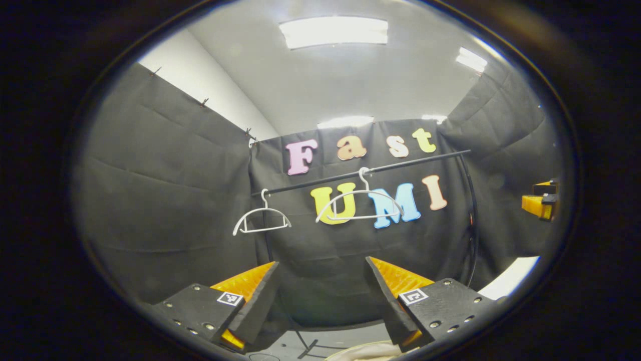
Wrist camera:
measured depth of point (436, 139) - 116.7 cm.
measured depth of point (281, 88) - 199.7 cm.
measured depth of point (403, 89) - 181.9 cm.
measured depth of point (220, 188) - 95.1 cm.
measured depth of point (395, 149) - 118.7 cm.
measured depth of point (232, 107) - 162.2 cm.
